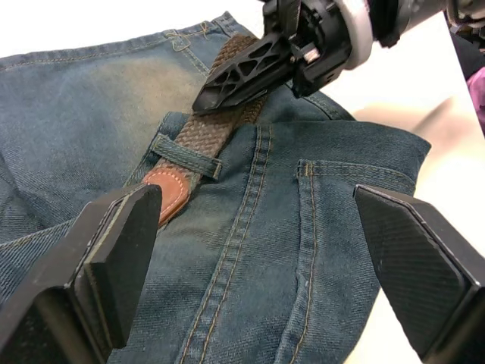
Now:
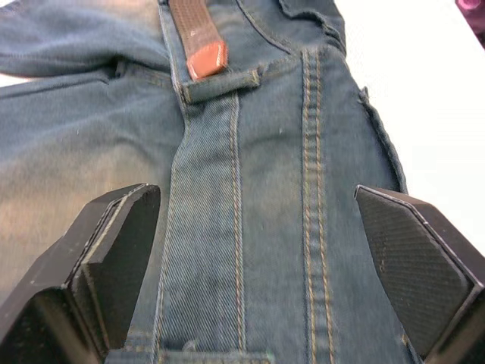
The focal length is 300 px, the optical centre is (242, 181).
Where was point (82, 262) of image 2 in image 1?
on the gripper
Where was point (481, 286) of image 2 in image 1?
on the gripper
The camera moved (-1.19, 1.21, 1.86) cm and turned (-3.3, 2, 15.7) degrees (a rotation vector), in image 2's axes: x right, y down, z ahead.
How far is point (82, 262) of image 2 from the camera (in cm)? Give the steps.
Match in image 1: it moves with the camera, so can't triangulate
Depth ~ 5.2 cm
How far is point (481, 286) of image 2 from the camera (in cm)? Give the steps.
Match in image 1: it moves with the camera, so can't triangulate
Depth ~ 5.0 cm
